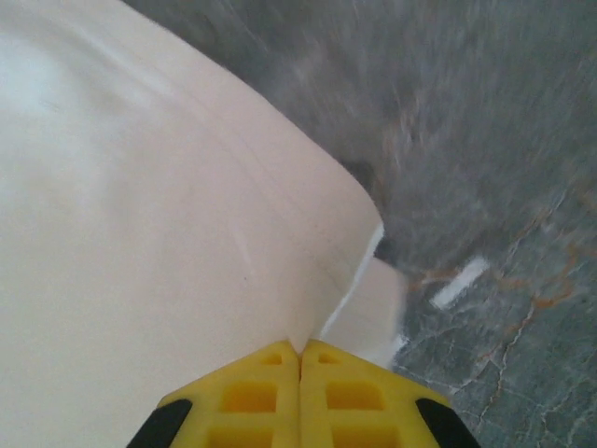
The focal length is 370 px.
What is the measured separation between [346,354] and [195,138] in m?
0.095

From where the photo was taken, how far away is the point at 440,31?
0.125m

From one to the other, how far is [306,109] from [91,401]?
143mm

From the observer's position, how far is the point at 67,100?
13.6 cm

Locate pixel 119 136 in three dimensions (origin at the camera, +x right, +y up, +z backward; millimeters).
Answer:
(-68, 32, -136)

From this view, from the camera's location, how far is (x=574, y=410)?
13.4 cm

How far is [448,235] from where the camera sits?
13.2cm

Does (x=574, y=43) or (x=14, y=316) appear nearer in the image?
(x=574, y=43)

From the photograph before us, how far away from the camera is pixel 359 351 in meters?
0.133

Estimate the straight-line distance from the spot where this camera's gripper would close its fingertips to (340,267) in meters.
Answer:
0.047

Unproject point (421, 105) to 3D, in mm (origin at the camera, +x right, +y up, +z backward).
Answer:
(42, 41, -128)

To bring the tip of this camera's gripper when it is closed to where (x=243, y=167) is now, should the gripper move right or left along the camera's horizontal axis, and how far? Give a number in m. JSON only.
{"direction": "left", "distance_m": 0.022}

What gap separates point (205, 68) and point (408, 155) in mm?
80

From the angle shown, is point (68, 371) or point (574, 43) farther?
point (68, 371)

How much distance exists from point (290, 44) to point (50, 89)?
91 millimetres

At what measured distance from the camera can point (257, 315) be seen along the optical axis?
0.138 m

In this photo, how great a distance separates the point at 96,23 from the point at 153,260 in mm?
90

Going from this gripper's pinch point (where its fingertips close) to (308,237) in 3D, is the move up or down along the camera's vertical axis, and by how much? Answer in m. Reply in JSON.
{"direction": "up", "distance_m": 0.029}

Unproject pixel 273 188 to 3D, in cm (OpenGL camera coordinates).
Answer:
(-1.0, 1.2, -13.4)

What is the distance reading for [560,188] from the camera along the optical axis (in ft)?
0.417

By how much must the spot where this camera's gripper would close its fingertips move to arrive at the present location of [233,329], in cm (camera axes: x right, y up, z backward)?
(-2.7, -0.6, -4.6)

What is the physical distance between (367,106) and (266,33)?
0.045 metres

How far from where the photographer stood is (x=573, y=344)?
0.433 feet

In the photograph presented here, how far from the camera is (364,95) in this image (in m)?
0.129
